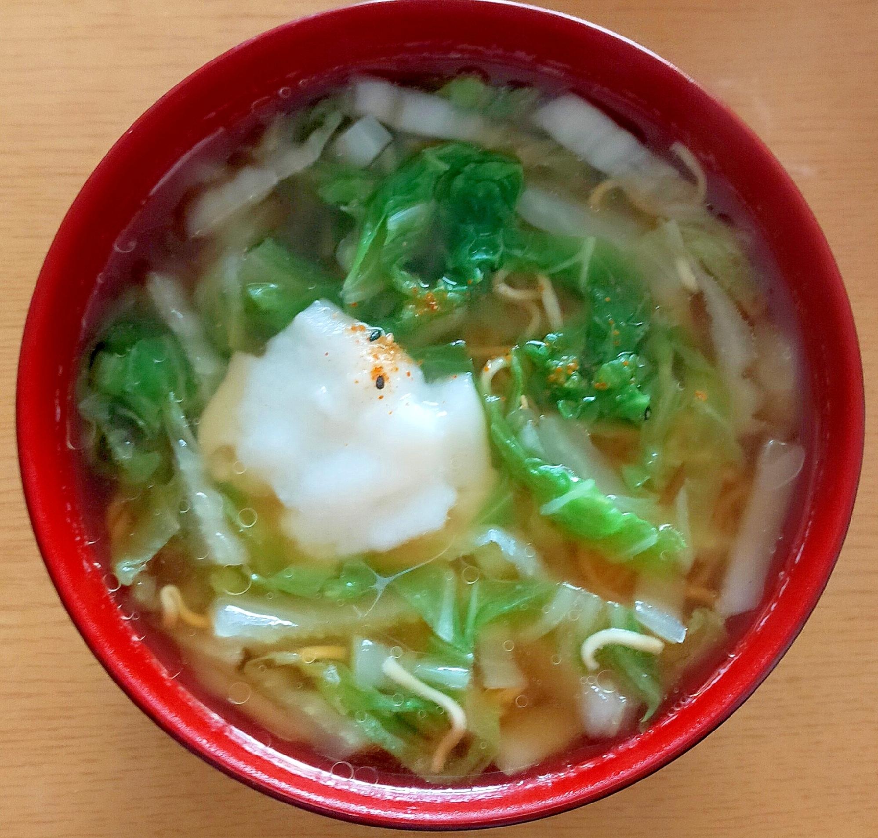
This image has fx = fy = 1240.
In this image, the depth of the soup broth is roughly 8.8 in.
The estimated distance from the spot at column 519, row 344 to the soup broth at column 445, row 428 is 0.9 in.
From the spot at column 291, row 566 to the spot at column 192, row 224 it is 2.6 in.
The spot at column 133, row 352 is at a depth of 8.6 in.
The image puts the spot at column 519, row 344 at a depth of 9.1 in.
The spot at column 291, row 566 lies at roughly 8.8 in from the camera.
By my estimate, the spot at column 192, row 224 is 8.9 in from the camera.
